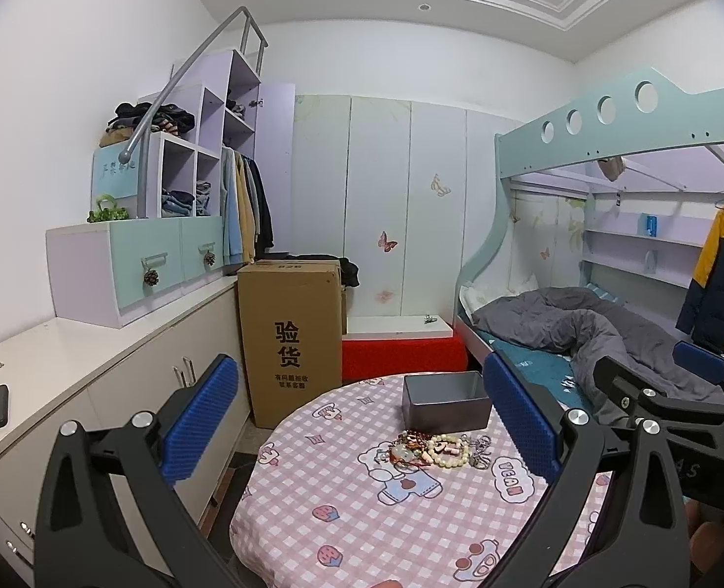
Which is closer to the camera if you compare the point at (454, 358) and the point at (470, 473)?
The point at (470, 473)
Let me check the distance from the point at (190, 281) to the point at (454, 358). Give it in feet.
About 4.9 ft
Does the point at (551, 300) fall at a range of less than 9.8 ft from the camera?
Yes
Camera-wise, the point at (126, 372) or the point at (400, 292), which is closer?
The point at (126, 372)
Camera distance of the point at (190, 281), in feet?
About 3.5 ft
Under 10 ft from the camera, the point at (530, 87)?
Yes
